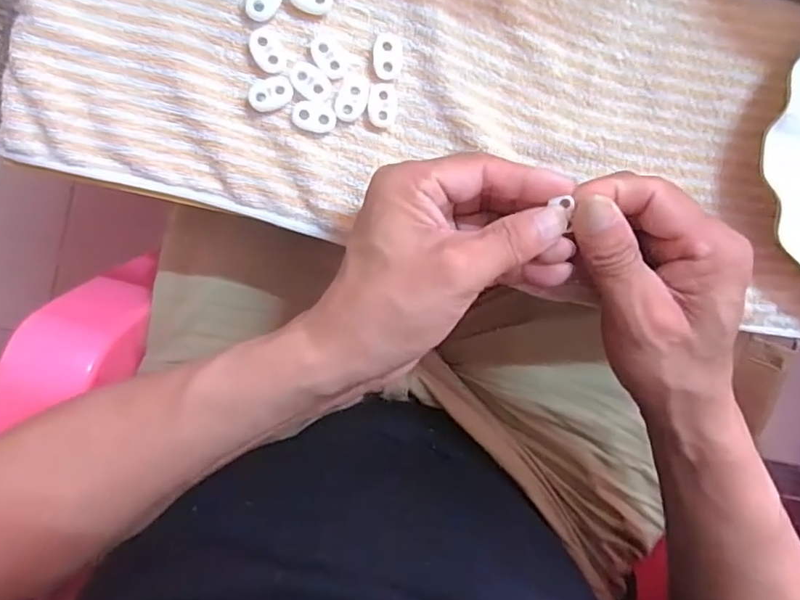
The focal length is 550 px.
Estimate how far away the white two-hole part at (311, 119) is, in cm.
28.8
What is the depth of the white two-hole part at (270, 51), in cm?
28.1
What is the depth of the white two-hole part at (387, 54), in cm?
28.9
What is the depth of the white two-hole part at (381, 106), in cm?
29.2
